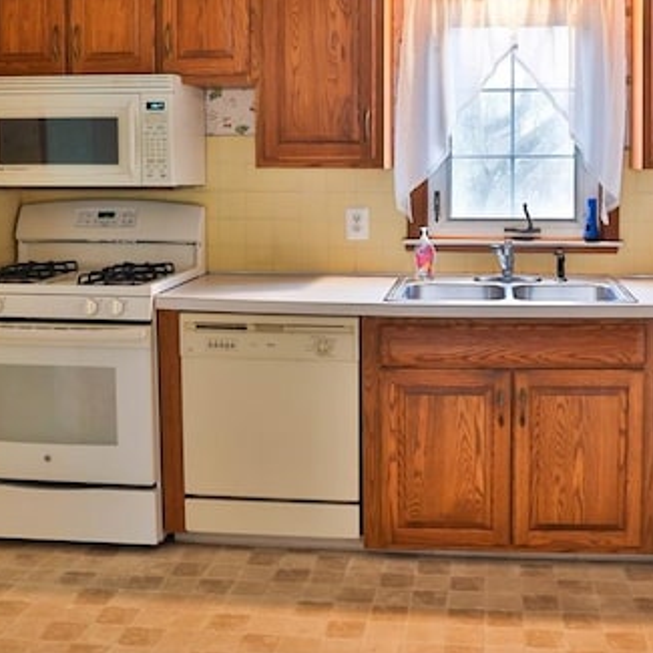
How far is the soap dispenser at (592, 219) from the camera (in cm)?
327.5
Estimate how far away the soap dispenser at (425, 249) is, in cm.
322.7
